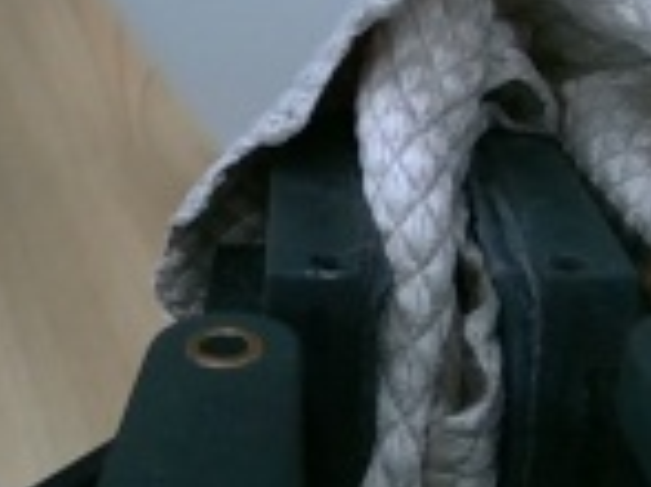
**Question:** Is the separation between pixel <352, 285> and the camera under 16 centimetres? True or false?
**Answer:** True

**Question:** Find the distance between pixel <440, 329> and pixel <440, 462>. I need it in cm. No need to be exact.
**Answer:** About 1 centimetre apart.

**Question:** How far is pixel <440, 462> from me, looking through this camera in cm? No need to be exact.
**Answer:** The camera is 8 centimetres from pixel <440, 462>.

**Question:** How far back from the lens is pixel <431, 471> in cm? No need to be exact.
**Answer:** That's 8 centimetres.

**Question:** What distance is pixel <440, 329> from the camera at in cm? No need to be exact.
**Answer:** It's about 8 centimetres away.

